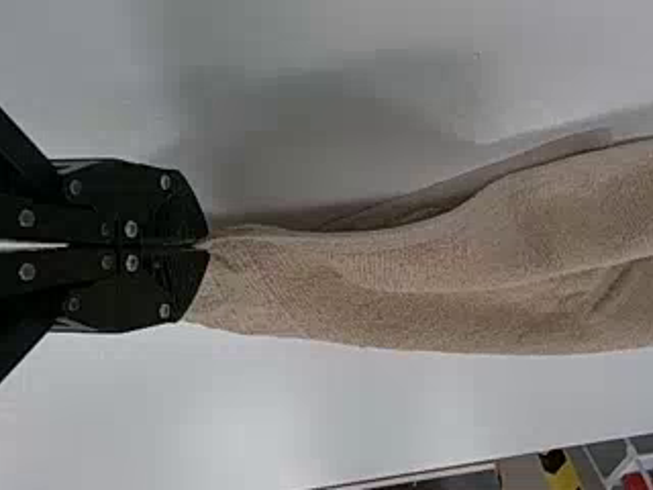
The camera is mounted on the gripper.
Question: Pixel (264, 105) is how far from the camera? In mm, please.
Answer: 207 millimetres

Question: What is the true 3D distance from pixel (349, 23) to pixel (201, 135)? In mm, please.
Answer: 86 millimetres

Question: i need the depth for pixel (201, 135)
In mm, please.
Answer: 215 millimetres

Question: Need depth of pixel (651, 27) from the camera. In mm, please.
Answer: 191 millimetres

Question: How far off is pixel (239, 88) from whoever took this picture? In mm, please.
Answer: 201 millimetres

